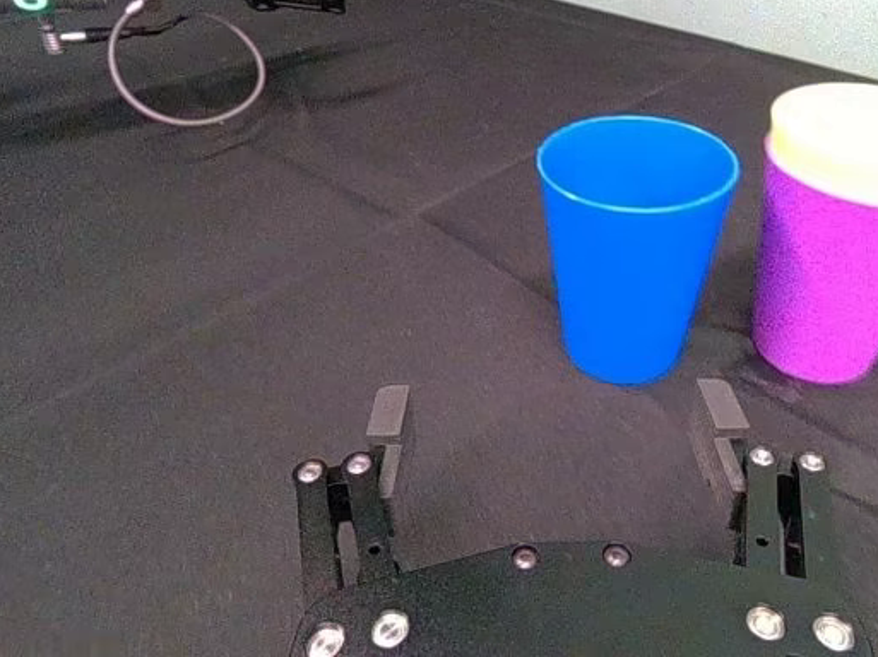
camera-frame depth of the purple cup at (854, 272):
20.6 centimeters
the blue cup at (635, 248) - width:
5.6 centimeters
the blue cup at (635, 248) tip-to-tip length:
9.4 centimeters
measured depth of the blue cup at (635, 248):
20.0 centimeters
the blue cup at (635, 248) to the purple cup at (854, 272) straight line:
6.9 centimeters
